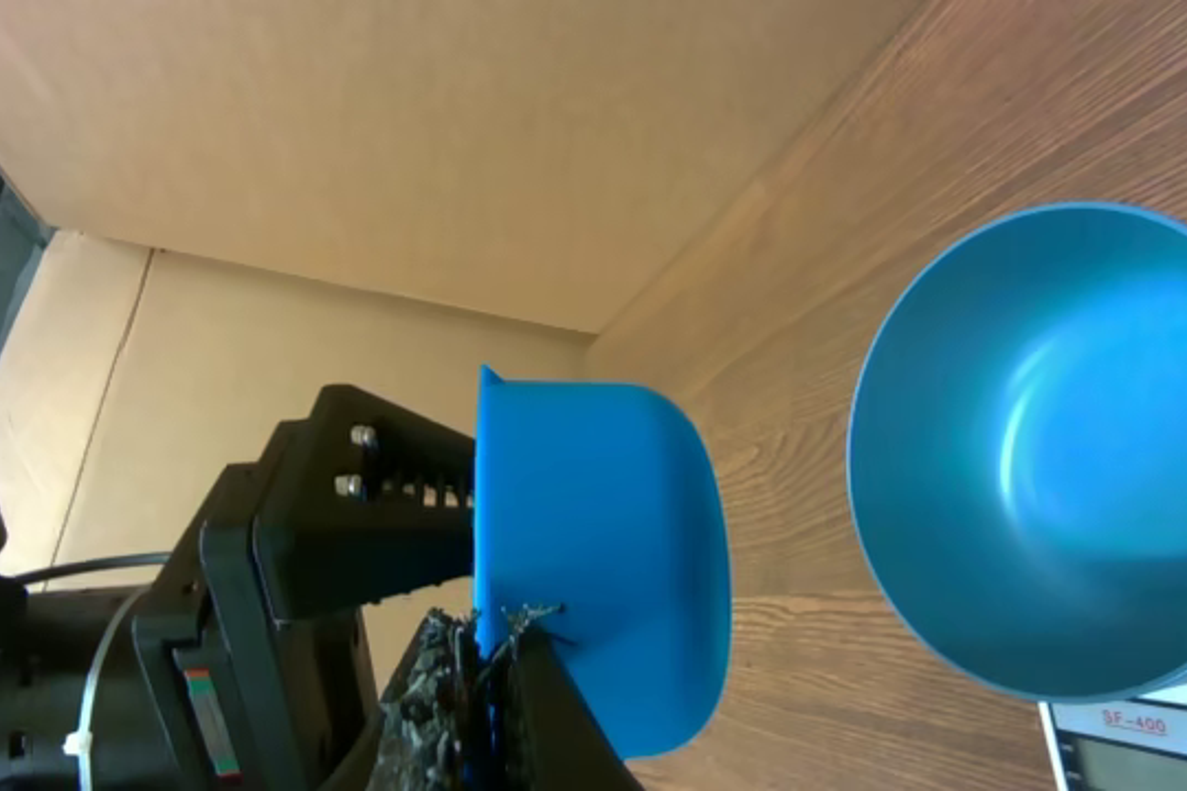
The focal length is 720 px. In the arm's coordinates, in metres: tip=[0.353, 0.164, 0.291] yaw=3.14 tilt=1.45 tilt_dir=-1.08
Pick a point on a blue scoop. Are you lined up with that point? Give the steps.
Blue scoop: at (598, 508)
Spot straight below the gripper: (630, 664)
Offset right in the picture: about 0.006 m (measured parallel to the ground, though from here the point appears left of the landing spot)
Offset up in the picture: about 0.020 m
Picture right, in the arm's axes = (cos(yaw), sin(yaw)) = (cos(3.14), sin(3.14)) = (-1.000, 0.002)
Picture up, in the arm's axes = (-sin(yaw), cos(yaw)) = (-0.002, -1.000)
Move = offset right * picture right + offset up * picture up = 0.006 * (-1.000, 0.002) + 0.020 * (-0.002, -1.000) = (-0.006, -0.020) m
Goal = tip + move = (0.353, 0.164) + (-0.006, -0.020) = (0.347, 0.144) m
Length of the move = sqrt((-0.006)^2 + (-0.020)^2) = 0.021 m
Lined up (within 0.02 m)? 0.021 >= 0.02, so no
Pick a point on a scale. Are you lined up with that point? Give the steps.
Scale: at (1130, 745)
Spot straight below the gripper: (630, 664)
Offset right in the picture: about -0.134 m (measured parallel to the ground, though from here the point appears right of the landing spot)
Offset up in the picture: about 0.026 m (measured parallel to the ground, though from here the point appears below the landing spot)
Picture right, in the arm's axes = (cos(yaw), sin(yaw)) = (cos(3.14), sin(3.14)) = (-1.000, 0.002)
Picture up, in the arm's axes = (-sin(yaw), cos(yaw)) = (-0.002, -1.000)
Move = offset right * picture right + offset up * picture up = -0.134 * (-1.000, 0.002) + 0.026 * (-0.002, -1.000) = (0.134, -0.026) m
Goal = tip + move = (0.353, 0.164) + (0.134, -0.026) = (0.487, 0.138) m
Length of the move = sqrt(0.134^2 + (-0.026)^2) = 0.136 m
Lined up (within 0.02 m)? 0.136 >= 0.02, so no
